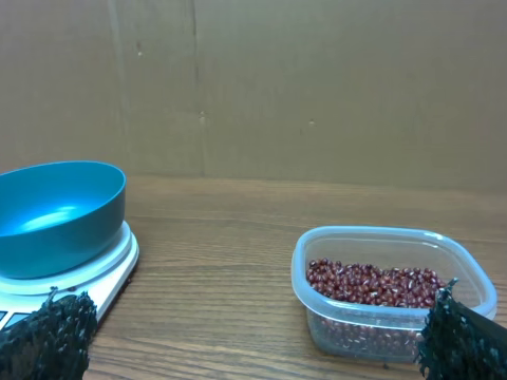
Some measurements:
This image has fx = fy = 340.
fingertips to the container located at (368, 331), forward component along the tool axis only?
A) 6.0 centimetres B) 12.0 centimetres
Answer: B) 12.0 centimetres
Tell me the gap between the fingertips and the blue bowl located at (62, 195).
A) 90.1 centimetres B) 41.3 centimetres
Answer: B) 41.3 centimetres
left or right of the gripper, the container located at (368, 331)?
A) right B) left
Answer: A) right
